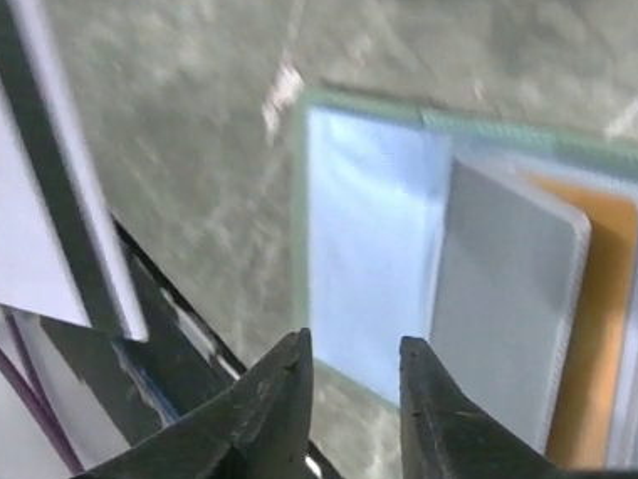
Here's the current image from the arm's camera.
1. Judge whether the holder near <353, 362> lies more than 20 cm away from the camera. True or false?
true
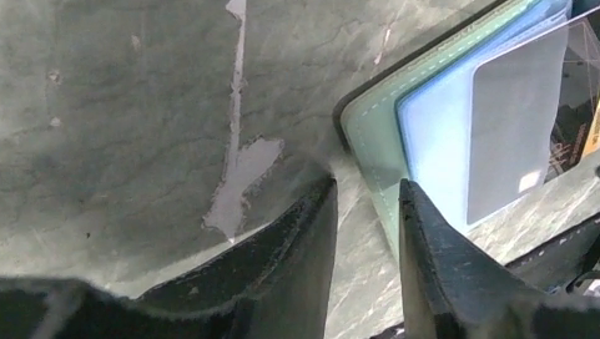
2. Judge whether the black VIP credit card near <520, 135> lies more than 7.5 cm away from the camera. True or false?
true
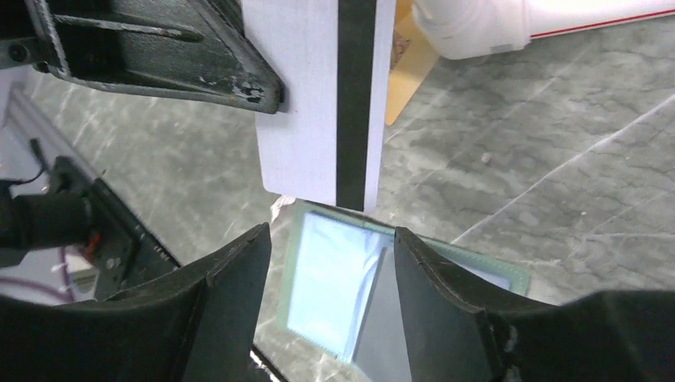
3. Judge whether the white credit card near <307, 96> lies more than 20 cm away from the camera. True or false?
false
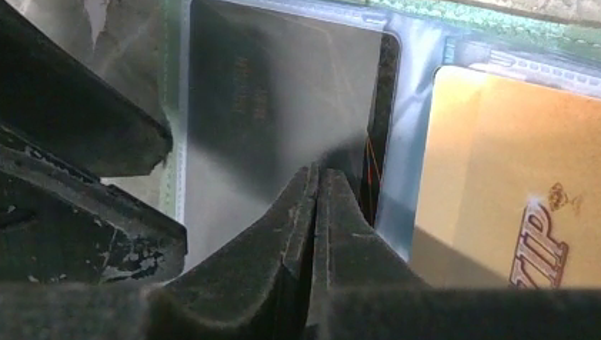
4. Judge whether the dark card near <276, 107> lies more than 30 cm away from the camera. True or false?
false
